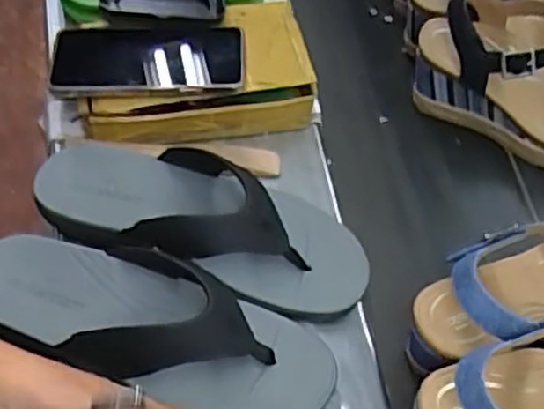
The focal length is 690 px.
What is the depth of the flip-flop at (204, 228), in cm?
54.3
